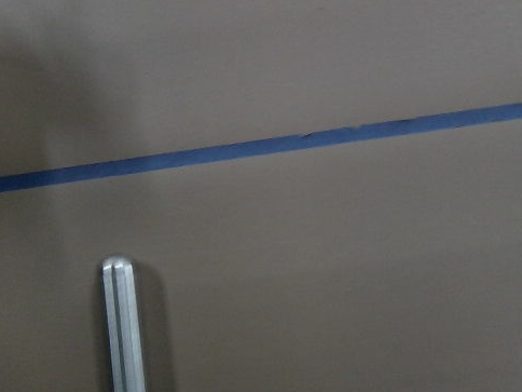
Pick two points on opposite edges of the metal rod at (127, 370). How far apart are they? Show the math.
Actual size ≈ 1.9 cm
Edges: (111, 373), (144, 369)
Size in pixels = sqrt((144 - 111)^2 + (373 - 369)^2) = 33 px
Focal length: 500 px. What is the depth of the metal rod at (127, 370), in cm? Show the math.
Distance from the camera = focal length * actual size / size in pixels = 500 * 1.9 / 33 = 28.8 cm
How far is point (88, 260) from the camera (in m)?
0.317
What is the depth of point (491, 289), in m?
0.305
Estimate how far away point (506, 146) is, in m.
0.306
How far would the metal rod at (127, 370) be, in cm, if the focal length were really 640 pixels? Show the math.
Distance from the camera = focal length * actual size / size in pixels = 640 * 1.9 / 33 = 36.8 cm
